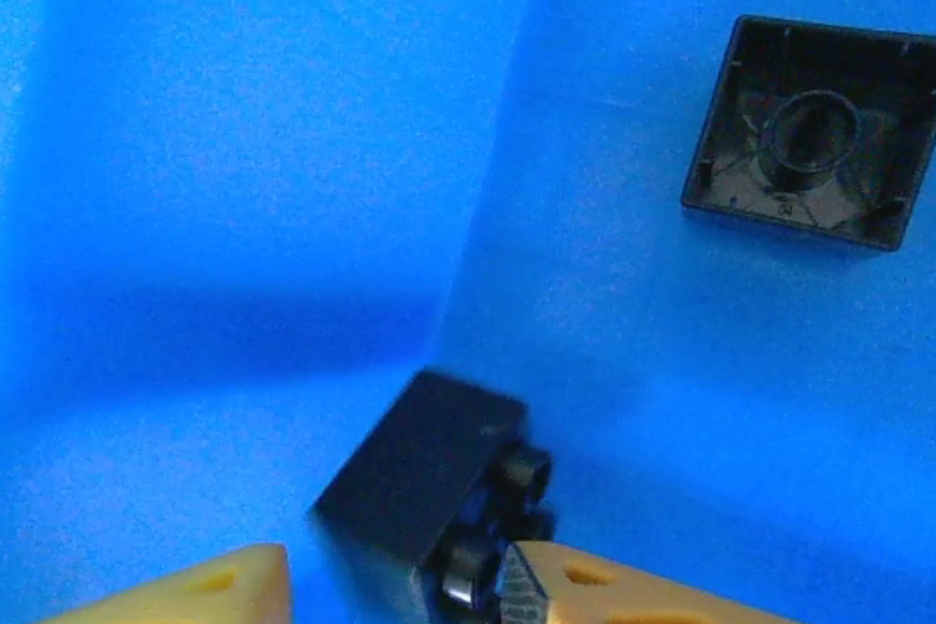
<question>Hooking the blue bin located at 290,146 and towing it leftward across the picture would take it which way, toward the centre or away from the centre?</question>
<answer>Away from the centre</answer>
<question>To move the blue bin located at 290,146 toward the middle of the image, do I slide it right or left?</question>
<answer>Right</answer>
